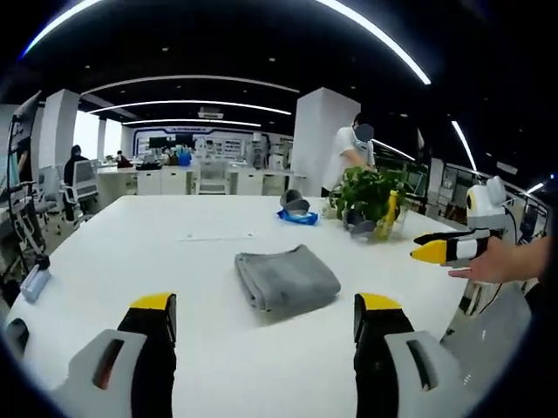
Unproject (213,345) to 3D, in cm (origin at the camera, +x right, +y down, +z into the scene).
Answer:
(-8.7, 19.6, 21.0)

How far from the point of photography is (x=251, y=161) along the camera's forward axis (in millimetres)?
3649

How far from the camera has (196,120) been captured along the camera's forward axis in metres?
5.357

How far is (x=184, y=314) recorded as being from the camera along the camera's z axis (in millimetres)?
255

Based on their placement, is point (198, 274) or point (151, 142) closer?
point (198, 274)

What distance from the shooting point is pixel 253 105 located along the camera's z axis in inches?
190.32

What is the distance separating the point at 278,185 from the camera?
4.544 meters

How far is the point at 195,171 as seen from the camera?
8.603ft

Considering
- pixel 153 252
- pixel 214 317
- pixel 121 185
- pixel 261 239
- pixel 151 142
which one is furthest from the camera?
pixel 151 142

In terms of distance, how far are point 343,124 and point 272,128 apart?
3.247 metres

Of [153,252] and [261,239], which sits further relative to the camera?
[261,239]

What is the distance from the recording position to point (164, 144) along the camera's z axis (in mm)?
4982

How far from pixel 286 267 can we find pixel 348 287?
157mm

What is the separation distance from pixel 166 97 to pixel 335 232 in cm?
563.0

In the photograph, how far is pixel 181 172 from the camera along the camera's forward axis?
245.8cm

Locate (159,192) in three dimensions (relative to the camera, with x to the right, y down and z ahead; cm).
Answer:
(-168.5, -29.0, 239.2)

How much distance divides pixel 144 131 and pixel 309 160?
228.90 inches

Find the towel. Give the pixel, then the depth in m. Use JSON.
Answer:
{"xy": [286, 278], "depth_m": 0.337}
